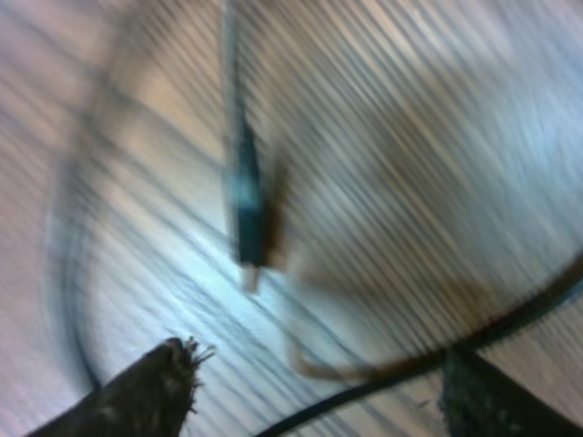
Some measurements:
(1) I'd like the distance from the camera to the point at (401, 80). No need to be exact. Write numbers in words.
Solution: eleven centimetres
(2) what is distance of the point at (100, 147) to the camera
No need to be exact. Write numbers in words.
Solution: fourteen centimetres
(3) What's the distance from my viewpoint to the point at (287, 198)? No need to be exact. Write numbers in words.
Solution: twelve centimetres
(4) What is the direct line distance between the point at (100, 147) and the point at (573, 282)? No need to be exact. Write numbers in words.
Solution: fifteen centimetres
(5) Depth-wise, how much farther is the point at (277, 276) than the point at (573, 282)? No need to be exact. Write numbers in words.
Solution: three centimetres
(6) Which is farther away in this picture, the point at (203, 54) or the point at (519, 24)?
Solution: the point at (203, 54)
